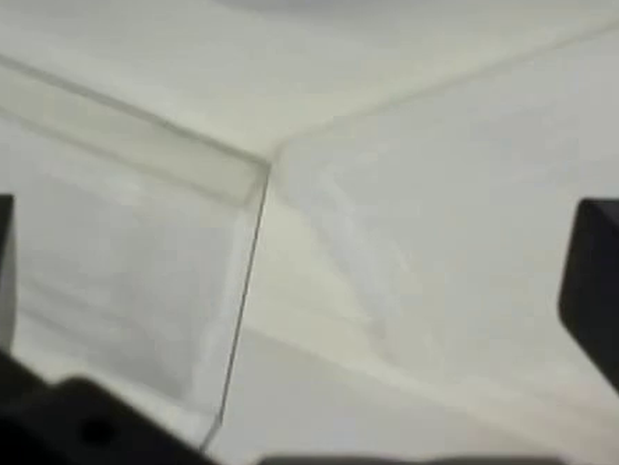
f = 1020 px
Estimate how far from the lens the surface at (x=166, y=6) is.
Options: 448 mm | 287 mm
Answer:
448 mm
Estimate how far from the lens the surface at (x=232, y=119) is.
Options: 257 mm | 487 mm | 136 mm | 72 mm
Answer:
487 mm
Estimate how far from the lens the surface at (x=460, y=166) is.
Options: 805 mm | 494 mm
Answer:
494 mm
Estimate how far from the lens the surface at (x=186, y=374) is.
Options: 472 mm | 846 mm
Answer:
472 mm
